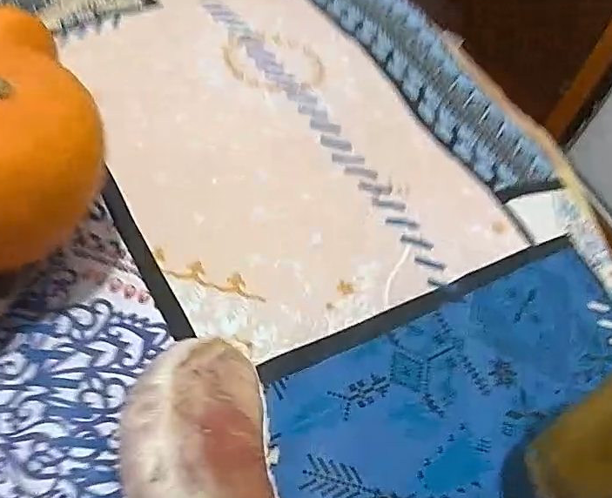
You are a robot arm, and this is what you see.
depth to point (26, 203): 11.4cm.
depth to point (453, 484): 16.1cm.
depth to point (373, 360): 17.9cm.
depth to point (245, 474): 12.9cm.
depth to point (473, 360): 19.3cm.
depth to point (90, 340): 15.0cm.
